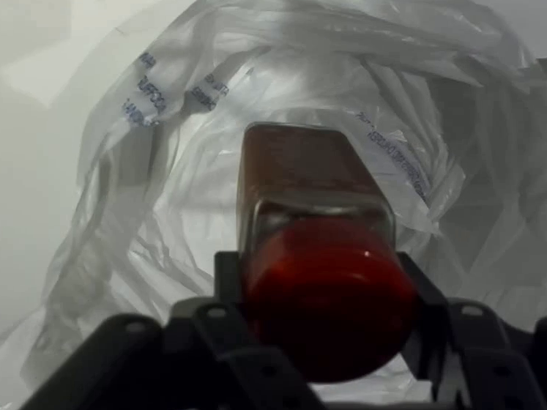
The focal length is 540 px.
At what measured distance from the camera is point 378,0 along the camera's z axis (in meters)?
0.308

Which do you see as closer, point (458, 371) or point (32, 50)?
point (458, 371)

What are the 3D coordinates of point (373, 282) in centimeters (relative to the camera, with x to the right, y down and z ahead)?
(2.4, 1.9, 13.1)

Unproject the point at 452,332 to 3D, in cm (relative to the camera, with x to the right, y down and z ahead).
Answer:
(3.8, 2.8, 12.1)

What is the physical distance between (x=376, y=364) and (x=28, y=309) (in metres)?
0.354

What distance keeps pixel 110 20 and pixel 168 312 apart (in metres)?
0.189

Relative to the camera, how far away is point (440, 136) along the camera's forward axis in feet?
1.118

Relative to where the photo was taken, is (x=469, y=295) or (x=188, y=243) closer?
(x=469, y=295)

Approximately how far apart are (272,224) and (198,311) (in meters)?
0.036

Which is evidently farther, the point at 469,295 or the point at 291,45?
the point at 469,295

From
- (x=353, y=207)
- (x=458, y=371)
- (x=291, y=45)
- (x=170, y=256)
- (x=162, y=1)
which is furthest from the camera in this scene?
(x=170, y=256)

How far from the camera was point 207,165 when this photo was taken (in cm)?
34.6

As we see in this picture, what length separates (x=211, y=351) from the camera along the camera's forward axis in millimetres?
108

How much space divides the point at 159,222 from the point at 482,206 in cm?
20.7

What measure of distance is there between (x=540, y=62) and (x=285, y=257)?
268 millimetres

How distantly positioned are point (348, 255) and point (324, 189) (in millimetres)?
31

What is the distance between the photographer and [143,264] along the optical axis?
0.353 meters

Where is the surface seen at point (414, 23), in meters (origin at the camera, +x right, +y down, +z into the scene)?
(0.076, -0.098, 0.303)

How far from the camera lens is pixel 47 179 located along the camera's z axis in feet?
1.177

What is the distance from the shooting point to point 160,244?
36.1 cm

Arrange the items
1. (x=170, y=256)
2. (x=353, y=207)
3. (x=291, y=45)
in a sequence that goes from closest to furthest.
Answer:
1. (x=353, y=207)
2. (x=291, y=45)
3. (x=170, y=256)

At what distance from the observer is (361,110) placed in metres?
0.333

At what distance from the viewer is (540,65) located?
1.087 ft
